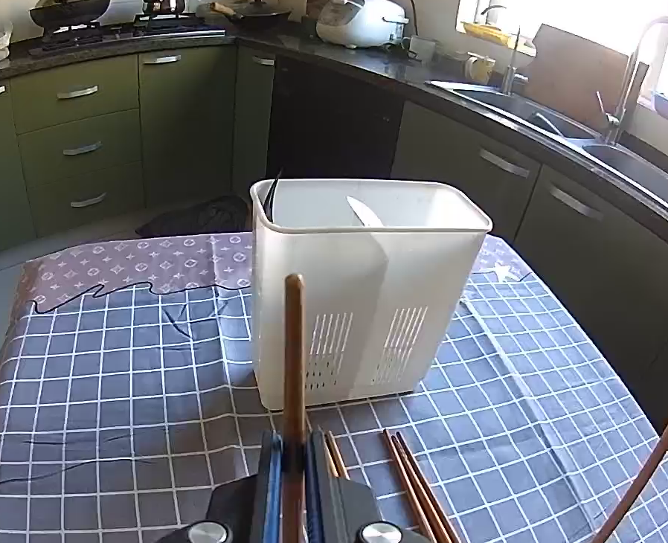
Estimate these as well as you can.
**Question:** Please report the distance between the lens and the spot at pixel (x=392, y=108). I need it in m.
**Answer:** 1.14

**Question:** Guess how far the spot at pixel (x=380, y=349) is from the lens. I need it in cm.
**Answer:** 31

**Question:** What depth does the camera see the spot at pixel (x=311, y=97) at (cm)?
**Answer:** 139

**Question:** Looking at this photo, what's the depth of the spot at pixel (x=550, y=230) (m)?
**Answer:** 0.88

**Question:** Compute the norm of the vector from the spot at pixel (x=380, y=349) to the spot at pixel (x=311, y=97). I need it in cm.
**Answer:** 124

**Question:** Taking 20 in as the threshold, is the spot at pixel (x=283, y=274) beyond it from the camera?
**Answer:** nope

